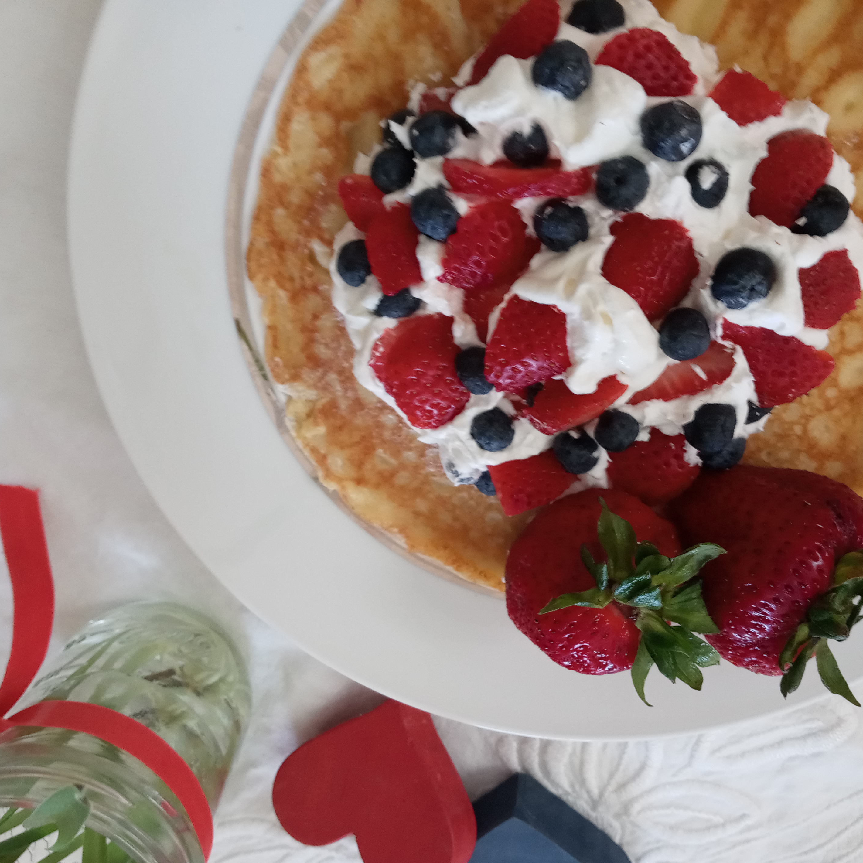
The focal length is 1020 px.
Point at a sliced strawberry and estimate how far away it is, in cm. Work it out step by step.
Location: (516, 179)
Edge pixels: (445, 177), (593, 183)
Size in pixels = √((593 − 445)² + (183 − 177)²) = 148 px
Actual size ≈ 3.4 cm
Distance from the camera = focal length × actual size / size in pixels = 1020 × 3.4 / 148 = 23.4 cm
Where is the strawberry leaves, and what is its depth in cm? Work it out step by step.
Location: (652, 600)
Edge pixels: (602, 502), (700, 686)
Size in pixels = √((700 − 602)² + (686 − 502)²) = 208 px
Actual size ≈ 4.7 cm
Distance from the camera = focal length × actual size / size in pixels = 1020 × 4.7 / 208 = 23.0 cm
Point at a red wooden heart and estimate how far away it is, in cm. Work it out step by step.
Location: (382, 797)
Edge pixels: (299, 749), (473, 850)
Size in pixels = √((473 − 299)² + (850 − 749)²) = 201 px
Actual size ≈ 6.0 cm
Distance from the camera = focal length × actual size / size in pixels = 1020 × 6.0 / 201 = 30.4 cm
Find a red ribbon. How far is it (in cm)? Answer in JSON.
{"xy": [28, 666], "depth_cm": 26.8}
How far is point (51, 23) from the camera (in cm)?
27.3
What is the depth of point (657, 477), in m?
0.254
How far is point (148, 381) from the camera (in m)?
0.267
